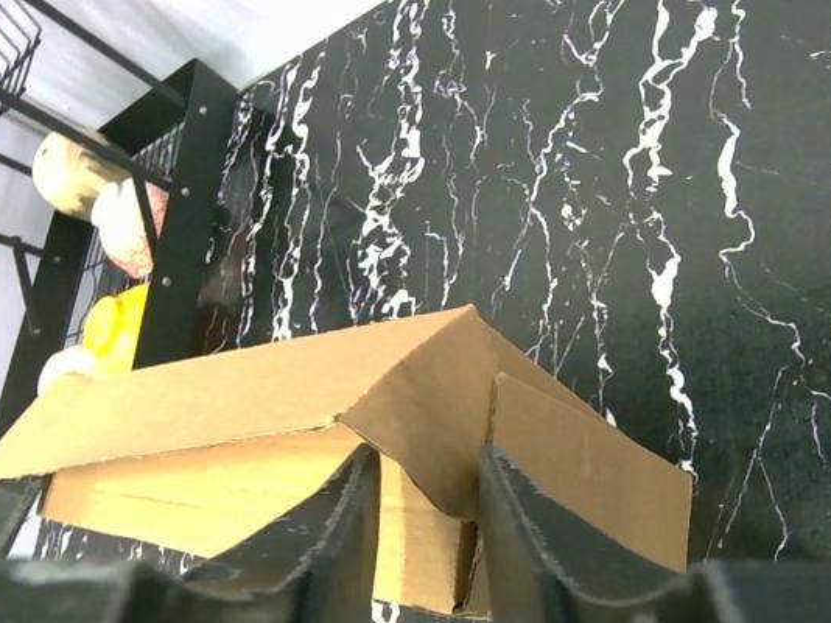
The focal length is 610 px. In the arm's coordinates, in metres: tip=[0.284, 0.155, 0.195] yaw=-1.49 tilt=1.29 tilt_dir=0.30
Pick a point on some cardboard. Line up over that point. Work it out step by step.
Cardboard: pixel (411, 374)
Spot straight below the gripper: (430, 460)
Error right in the image ≈ 0.004 m
Error up in the image ≈ 0.018 m
Image right, in the arm's axes = (cos(yaw), sin(yaw)) = (cos(-1.49), sin(-1.49)) = (0.081, -0.997)
Image up, in the arm's axes = (-sin(yaw), cos(yaw)) = (0.997, 0.081)
Move = error right × image right + error up × image up = 0.004 × (0.081, -0.997) + 0.018 × (0.997, 0.081) = (0.018, -0.003) m
Target = tip + move = (0.284, 0.155) + (0.018, -0.003) = (0.302, 0.152) m
Length of the move = √(0.018² + (-0.003)²) = 0.018 m
Lined up to begin with (within 0.02 m)? 0.018 < 0.02, so yes
